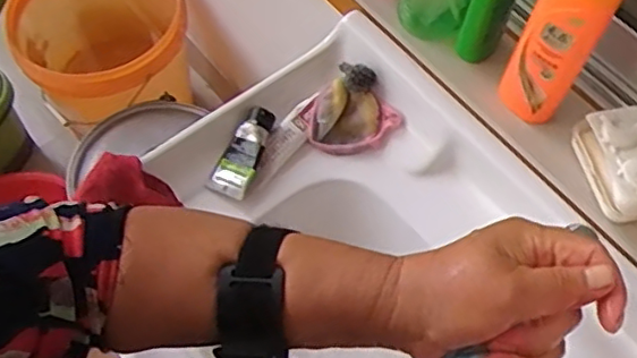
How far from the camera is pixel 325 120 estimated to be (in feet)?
2.741

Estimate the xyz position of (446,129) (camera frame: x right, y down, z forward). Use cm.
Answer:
(15.4, -6.0, 82.1)

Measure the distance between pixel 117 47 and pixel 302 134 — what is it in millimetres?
829

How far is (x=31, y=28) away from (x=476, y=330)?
1.294 m

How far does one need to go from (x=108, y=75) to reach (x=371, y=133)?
2.013ft

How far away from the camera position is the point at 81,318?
35.7cm

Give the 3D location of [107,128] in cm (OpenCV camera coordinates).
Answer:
(-39.2, -9.4, 126.2)

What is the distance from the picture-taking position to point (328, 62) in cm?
85.6

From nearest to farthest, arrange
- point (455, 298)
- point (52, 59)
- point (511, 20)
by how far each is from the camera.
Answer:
point (455, 298) < point (511, 20) < point (52, 59)

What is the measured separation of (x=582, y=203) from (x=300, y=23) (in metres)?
1.029

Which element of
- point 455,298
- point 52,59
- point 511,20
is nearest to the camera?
point 455,298

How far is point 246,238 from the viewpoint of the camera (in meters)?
0.381

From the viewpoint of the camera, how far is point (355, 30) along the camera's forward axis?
2.799 ft

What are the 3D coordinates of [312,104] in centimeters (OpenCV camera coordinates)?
(-0.8, -9.1, 83.4)

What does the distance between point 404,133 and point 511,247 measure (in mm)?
483

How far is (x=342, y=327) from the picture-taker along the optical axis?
1.211ft

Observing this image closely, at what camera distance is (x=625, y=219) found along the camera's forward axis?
0.685 meters

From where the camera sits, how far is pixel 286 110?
2.779ft

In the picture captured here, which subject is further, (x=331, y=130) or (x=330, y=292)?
(x=331, y=130)

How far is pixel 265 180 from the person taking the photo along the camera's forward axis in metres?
0.817

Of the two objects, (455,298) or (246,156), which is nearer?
(455,298)

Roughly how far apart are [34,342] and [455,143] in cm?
58.6
